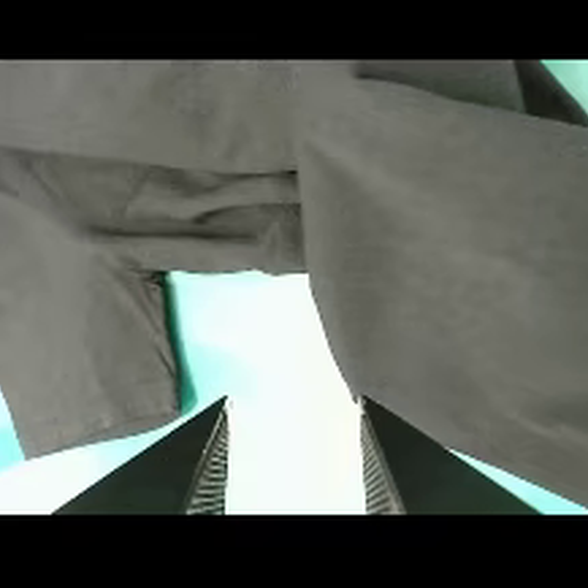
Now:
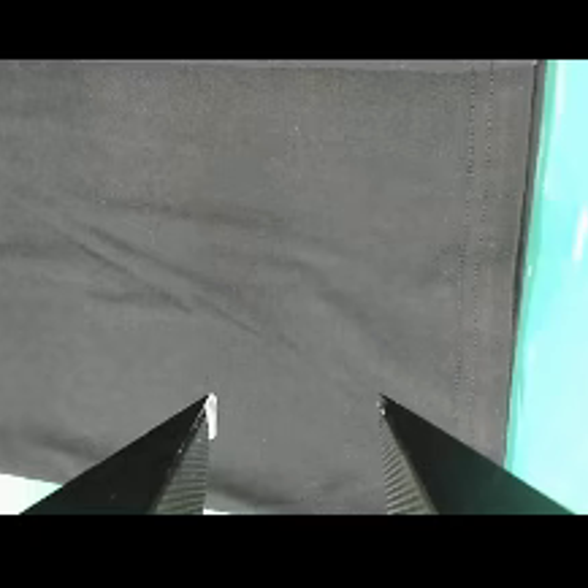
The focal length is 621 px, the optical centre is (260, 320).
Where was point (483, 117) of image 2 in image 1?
out of view
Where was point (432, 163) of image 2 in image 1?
out of view
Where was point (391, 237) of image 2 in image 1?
out of view
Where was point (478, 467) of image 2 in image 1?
on the gripper
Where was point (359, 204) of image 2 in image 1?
out of view
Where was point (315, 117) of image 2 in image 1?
out of view
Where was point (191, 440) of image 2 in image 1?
on the gripper
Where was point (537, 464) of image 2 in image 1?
out of view
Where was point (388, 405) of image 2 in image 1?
on the gripper
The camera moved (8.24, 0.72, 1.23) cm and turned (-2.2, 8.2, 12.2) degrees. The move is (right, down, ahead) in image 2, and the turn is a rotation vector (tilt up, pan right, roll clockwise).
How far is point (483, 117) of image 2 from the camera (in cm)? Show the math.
In image 1: out of view, so can't triangulate
Depth ≈ 25.8 cm
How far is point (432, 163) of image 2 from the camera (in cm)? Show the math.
In image 1: out of view, so can't triangulate
Depth ≈ 27.0 cm
